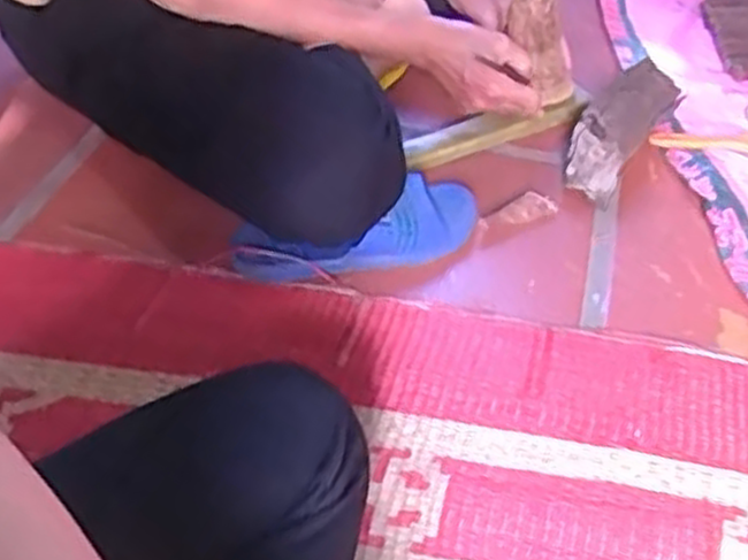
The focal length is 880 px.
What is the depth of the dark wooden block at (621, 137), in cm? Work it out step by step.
Edge pixels: (657, 67), (571, 188)
Physical size ≈ 15.6 cm
Size in the image = sqrt((657 - 571)^2 + (188 - 67)^2) = 148 px
Distance from the camera = focal length * physical size / size in the image = 880 * 15.6 / 148 = 92.8 cm
